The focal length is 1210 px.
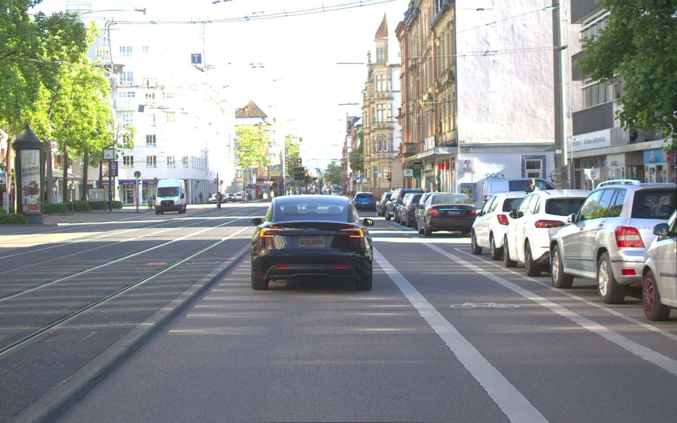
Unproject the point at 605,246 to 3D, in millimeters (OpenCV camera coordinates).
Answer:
(3708, 544, 16623)

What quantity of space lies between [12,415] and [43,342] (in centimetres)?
419

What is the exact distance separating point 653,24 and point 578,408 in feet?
64.7

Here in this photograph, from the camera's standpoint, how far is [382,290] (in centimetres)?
1796

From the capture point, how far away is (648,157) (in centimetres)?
5078

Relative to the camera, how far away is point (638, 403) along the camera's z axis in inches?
347

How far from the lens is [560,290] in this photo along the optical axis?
58.9 ft

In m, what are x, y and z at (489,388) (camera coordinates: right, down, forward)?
(1.19, 1.41, 9.40)

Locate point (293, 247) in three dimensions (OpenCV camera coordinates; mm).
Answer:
(-610, 567, 17259)

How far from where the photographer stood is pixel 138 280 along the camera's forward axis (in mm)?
19446

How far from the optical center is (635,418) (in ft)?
27.2

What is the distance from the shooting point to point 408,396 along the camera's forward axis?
9.29m

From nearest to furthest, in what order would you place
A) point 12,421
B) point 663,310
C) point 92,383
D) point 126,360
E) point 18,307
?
1. point 12,421
2. point 92,383
3. point 126,360
4. point 663,310
5. point 18,307

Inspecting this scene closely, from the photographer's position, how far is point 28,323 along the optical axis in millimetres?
13778

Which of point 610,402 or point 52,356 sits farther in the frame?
point 52,356

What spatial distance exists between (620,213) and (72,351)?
840cm

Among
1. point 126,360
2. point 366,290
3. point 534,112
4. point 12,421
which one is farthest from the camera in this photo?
point 534,112

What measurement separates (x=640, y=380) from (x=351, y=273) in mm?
7686

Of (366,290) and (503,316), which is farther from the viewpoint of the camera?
(366,290)

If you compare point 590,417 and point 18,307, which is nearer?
point 590,417

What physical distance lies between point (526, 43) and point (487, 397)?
63.4m

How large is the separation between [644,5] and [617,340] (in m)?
16.5

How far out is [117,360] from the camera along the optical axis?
34.7 ft
